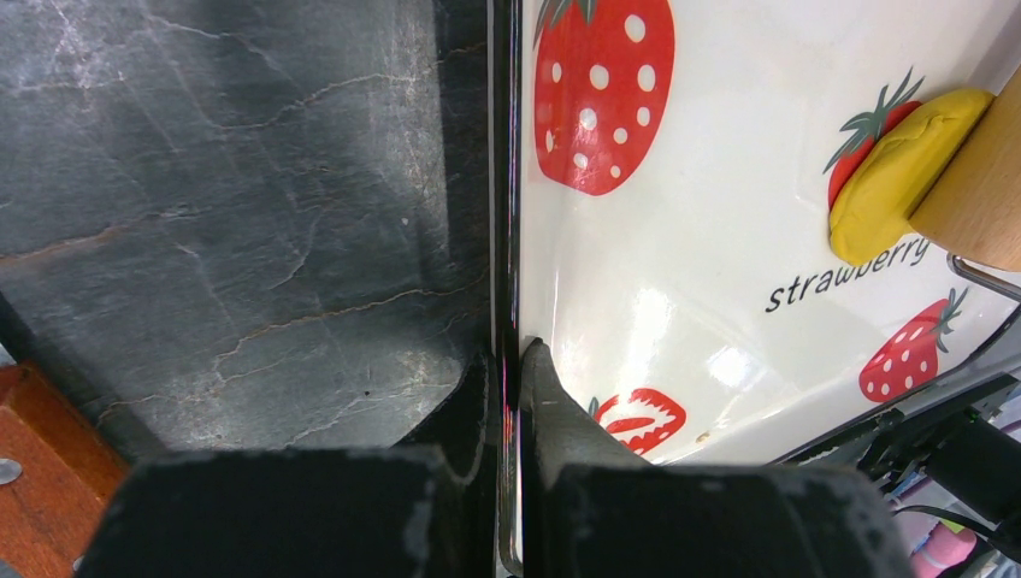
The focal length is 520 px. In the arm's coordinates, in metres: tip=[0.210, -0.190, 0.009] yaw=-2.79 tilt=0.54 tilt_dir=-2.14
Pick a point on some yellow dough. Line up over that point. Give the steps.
Yellow dough: pixel (891, 181)
Going straight down, the gripper lands at: (505, 347)
Error right in the image ≈ 0.148 m
Error up in the image ≈ 0.030 m
Image right, in the arm's axes = (cos(yaw), sin(yaw)) = (cos(-2.79), sin(-2.79)) = (-0.939, -0.344)
Image up, in the arm's axes = (-sin(yaw), cos(yaw)) = (0.344, -0.939)
Move = error right · image right + error up · image up = 0.148 · (-0.939, -0.344) + 0.030 · (0.344, -0.939) = (-0.129, -0.079) m
Target = tip + move = (0.210, -0.190) + (-0.129, -0.079) = (0.081, -0.269) m
Distance to move = √((-0.129)² + (-0.079)²) = 0.151 m
Lined up already (within 0.02 m)? 0.151 ≥ 0.02, so no
